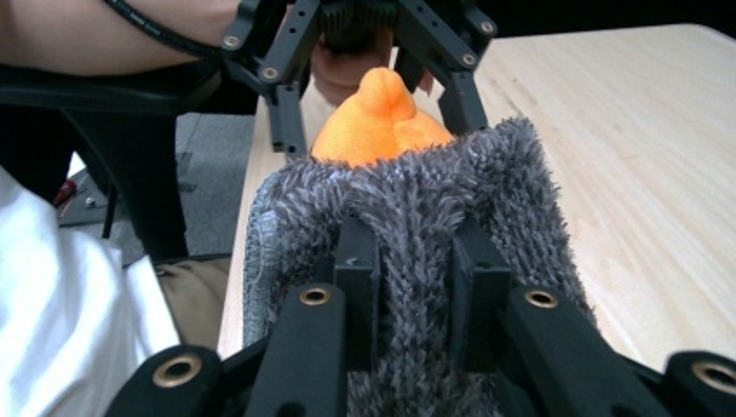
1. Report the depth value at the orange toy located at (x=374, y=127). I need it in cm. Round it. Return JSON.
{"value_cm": 14}
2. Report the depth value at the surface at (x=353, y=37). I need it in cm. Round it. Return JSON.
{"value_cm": 20}
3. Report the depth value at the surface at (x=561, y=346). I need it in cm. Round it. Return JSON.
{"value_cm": 6}
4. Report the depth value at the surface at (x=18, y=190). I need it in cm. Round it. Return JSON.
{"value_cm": 31}
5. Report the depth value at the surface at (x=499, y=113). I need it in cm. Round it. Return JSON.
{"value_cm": 38}
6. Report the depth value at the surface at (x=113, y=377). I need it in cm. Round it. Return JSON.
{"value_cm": 25}
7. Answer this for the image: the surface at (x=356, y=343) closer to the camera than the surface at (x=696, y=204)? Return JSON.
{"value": true}
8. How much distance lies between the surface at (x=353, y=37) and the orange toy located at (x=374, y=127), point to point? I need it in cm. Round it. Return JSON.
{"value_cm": 9}
